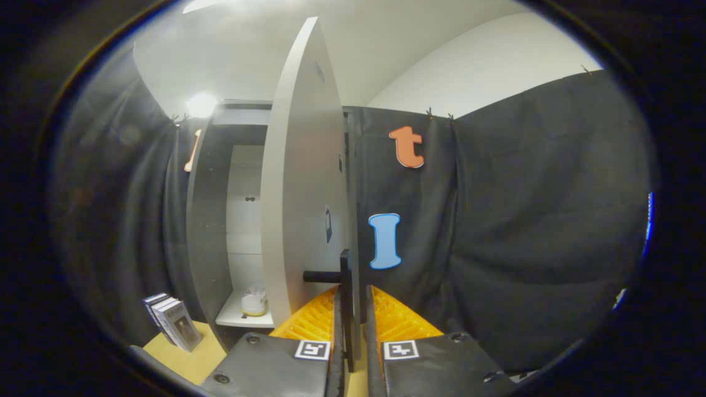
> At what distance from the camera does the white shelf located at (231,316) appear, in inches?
That's 13.7 in.
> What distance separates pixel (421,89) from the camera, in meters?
Somewhere near 1.361 m.
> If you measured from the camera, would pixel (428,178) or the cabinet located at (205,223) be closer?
the cabinet located at (205,223)
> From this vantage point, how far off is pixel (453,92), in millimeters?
1048 mm, roughly.
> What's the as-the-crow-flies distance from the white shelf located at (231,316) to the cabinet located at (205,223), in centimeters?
Roughly 27.2 cm.
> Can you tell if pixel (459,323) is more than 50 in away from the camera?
No
